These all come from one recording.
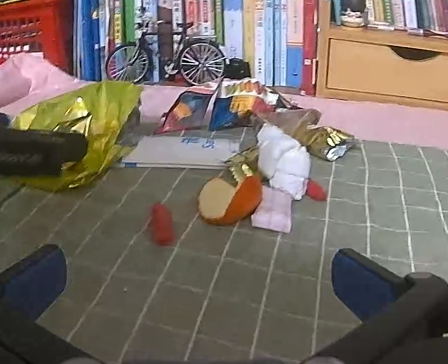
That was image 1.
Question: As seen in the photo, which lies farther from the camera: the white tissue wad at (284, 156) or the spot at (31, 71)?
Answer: the spot at (31, 71)

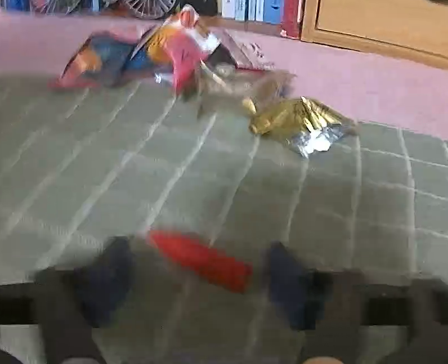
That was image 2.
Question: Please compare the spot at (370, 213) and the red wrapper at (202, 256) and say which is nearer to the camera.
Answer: the red wrapper at (202, 256)

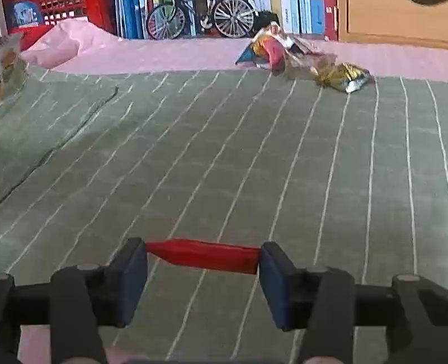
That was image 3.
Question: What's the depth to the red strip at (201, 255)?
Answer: 13.4 centimeters

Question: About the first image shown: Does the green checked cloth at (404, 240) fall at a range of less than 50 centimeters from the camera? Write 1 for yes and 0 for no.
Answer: 1

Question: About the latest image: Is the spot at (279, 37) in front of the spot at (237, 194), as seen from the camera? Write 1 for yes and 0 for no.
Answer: 0

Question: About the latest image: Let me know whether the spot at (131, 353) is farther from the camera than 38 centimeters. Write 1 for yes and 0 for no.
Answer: 0

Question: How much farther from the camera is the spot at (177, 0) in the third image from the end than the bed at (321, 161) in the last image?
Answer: 23.5 centimeters

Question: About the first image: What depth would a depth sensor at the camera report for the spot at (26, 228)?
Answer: 27.1 centimeters

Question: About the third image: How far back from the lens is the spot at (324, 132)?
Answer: 34.2 centimeters

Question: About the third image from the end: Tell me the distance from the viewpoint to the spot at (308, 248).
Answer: 26.0 centimeters

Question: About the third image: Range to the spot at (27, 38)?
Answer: 61.8 centimeters

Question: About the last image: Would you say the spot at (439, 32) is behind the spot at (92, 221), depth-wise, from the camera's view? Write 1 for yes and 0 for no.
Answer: 1

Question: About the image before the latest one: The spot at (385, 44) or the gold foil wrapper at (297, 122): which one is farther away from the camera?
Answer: the spot at (385, 44)

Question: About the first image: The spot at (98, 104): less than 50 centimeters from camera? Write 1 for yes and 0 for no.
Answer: 1

